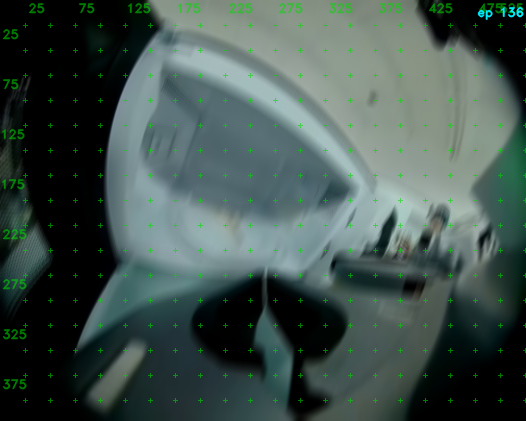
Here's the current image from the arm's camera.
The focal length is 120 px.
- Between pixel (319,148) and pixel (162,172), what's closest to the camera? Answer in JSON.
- {"value": "pixel (319,148)"}
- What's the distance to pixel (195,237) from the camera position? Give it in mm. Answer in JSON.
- {"value_mm": 171}
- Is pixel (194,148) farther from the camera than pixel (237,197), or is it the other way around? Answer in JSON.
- {"value": "pixel (237,197)"}
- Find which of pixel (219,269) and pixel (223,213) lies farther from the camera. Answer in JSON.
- {"value": "pixel (223,213)"}
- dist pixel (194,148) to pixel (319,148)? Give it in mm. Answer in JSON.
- {"value_mm": 312}
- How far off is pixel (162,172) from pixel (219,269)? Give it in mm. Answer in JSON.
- {"value_mm": 219}
